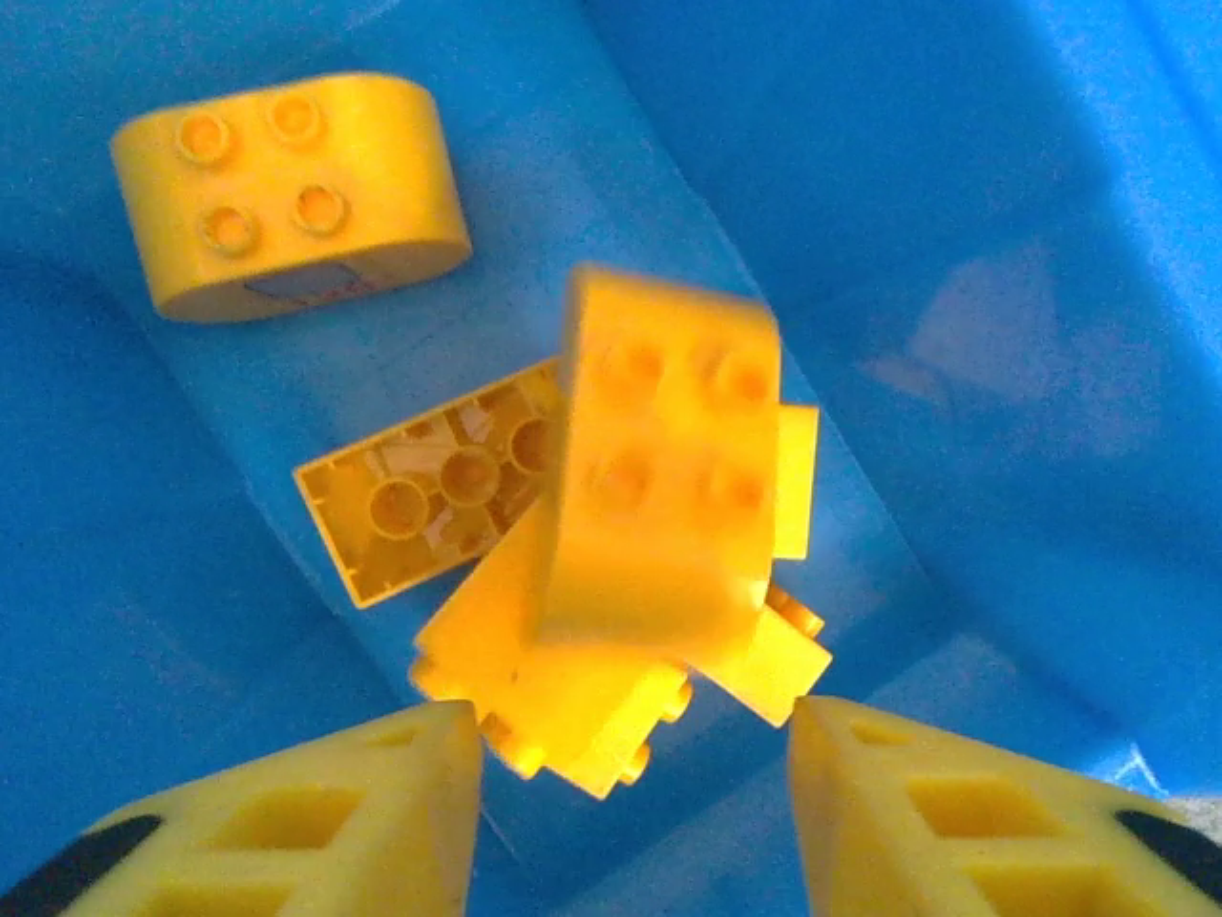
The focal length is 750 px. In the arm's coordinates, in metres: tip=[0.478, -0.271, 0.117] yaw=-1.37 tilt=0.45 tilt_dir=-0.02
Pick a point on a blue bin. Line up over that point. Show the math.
Blue bin: pixel (965, 191)
Going straight down, the gripper lands at: (613, 676)
Offset right in the image ~ 0.047 m
Offset up in the image ~ 0.071 m
Image right, in the arm's axes = (cos(yaw), sin(yaw)) = (cos(-1.37), sin(-1.37)) = (0.199, -0.980)
Image up, in the arm's axes = (-sin(yaw), cos(yaw)) = (0.980, 0.199)
Move = offset right * image right + offset up * image up = 0.047 * (0.199, -0.980) + 0.071 * (0.980, 0.199) = (0.079, -0.032) m
Goal = tip + move = (0.478, -0.271) + (0.079, -0.032) = (0.557, -0.303) m
Length of the move = sqrt(0.079**2 + (-0.032)**2) = 0.085 m
Lined up before the move (within 0.02 m)? 0.085 >= 0.02, so no
